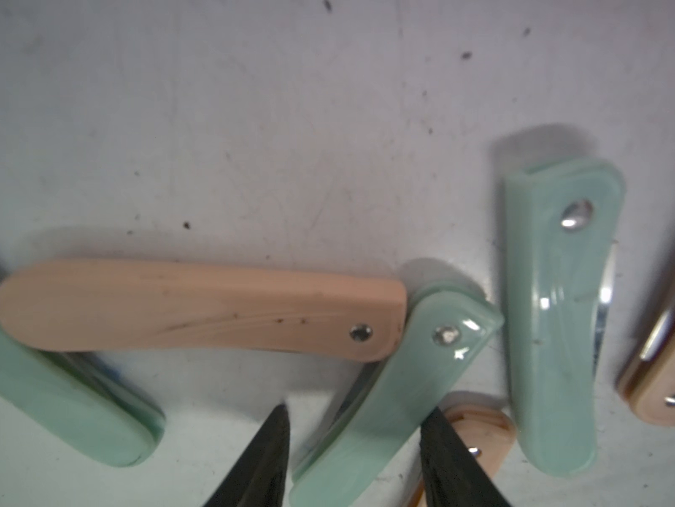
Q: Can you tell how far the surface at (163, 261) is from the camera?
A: around 7.4 cm
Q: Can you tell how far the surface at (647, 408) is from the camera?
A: around 8.1 cm
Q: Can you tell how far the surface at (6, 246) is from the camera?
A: around 7.4 cm
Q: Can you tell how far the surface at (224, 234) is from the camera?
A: around 7.1 cm
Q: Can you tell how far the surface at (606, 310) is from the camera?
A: around 7.5 cm
